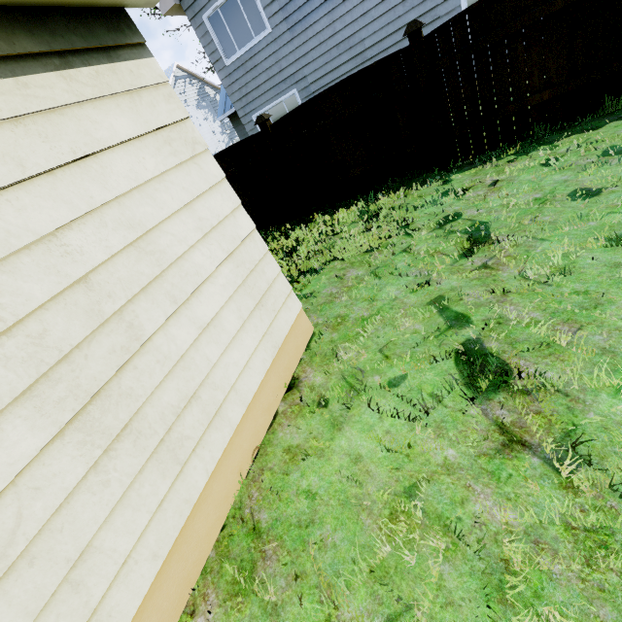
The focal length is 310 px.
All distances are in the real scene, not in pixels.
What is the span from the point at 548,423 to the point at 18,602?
9.08ft

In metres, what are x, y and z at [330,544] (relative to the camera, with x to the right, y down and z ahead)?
(0.12, 1.40, 1.86)

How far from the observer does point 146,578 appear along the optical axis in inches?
69.6

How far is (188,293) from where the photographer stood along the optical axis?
225cm

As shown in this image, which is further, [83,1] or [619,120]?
[619,120]

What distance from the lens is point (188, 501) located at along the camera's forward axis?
204cm

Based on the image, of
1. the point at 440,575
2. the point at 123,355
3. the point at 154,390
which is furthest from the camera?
the point at 154,390

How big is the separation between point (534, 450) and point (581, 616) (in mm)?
696

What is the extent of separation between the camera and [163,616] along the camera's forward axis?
1.84 metres

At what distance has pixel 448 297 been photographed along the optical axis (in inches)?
120

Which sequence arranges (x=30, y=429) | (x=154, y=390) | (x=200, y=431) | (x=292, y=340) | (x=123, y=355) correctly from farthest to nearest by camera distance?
(x=292, y=340)
(x=200, y=431)
(x=154, y=390)
(x=123, y=355)
(x=30, y=429)

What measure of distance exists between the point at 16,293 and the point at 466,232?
4.13 metres

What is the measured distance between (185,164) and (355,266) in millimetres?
2621

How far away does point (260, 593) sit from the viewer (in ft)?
5.92

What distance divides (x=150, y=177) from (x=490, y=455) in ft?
9.18

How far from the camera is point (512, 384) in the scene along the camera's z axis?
6.77 ft

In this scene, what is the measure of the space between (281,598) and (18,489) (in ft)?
4.78

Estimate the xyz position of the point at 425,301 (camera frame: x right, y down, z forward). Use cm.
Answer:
(116, -9, 316)

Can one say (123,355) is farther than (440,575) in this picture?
Yes

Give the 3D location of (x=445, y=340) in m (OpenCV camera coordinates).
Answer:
(1.15, 0.25, 2.66)

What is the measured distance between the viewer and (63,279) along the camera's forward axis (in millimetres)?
1622

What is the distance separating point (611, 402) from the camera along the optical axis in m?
1.77
